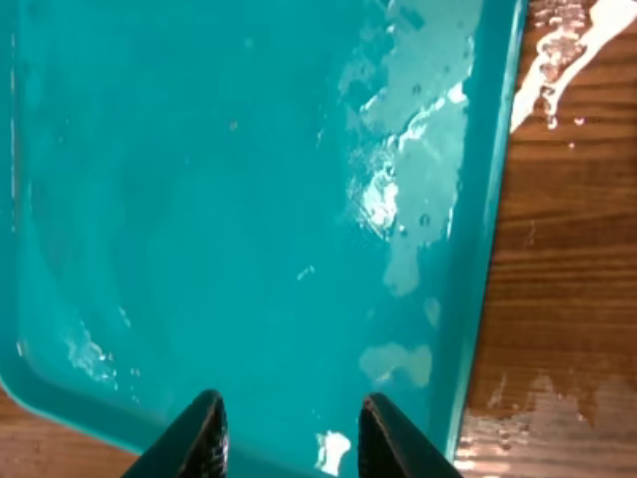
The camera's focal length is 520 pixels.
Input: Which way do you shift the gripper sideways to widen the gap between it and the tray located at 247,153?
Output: right
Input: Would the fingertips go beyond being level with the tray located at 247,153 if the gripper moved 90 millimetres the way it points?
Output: no
